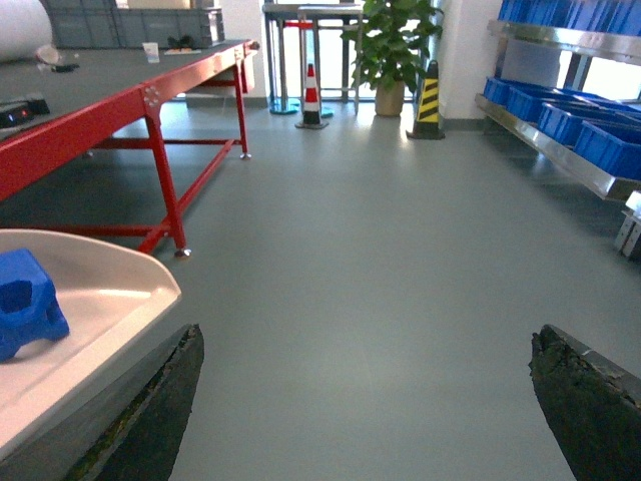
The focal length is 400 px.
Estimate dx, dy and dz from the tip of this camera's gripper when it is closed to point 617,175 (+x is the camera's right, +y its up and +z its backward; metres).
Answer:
(1.357, 0.370, -1.764)

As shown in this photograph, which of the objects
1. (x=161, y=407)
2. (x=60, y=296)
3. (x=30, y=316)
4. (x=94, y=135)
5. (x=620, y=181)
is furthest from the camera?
(x=620, y=181)

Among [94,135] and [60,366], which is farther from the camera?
[94,135]

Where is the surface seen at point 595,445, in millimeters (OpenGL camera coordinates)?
(51, -38, -76)

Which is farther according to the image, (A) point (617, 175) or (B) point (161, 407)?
(A) point (617, 175)

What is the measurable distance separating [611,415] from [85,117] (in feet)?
4.426

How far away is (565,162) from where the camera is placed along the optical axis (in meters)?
2.138

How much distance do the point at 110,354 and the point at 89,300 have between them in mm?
71

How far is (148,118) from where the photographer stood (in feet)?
4.990

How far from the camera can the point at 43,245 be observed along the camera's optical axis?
0.307 m

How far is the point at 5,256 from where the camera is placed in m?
0.282

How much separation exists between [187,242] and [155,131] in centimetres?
63.4

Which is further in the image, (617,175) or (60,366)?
(617,175)

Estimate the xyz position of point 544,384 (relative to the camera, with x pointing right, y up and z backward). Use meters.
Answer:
(0.050, -0.031, -0.091)

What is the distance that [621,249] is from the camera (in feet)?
6.366

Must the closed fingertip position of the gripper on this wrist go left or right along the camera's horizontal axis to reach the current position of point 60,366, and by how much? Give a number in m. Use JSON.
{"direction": "left", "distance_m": 0.174}

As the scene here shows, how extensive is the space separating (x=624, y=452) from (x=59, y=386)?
0.855ft

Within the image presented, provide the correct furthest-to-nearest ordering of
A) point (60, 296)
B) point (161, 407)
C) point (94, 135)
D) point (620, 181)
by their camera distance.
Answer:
point (620, 181) → point (94, 135) → point (60, 296) → point (161, 407)

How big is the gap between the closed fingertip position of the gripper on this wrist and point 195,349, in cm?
4.1

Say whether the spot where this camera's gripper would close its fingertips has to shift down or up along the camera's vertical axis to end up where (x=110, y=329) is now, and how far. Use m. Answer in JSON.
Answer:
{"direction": "down", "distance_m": 0.031}

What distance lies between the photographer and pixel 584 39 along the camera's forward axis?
6.553 ft

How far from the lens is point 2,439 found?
0.199 metres

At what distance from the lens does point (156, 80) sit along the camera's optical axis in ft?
5.120

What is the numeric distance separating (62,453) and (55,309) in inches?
9.40

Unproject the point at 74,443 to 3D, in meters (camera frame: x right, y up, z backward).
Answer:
(-0.040, -0.031, -0.063)

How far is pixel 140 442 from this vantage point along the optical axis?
73 mm
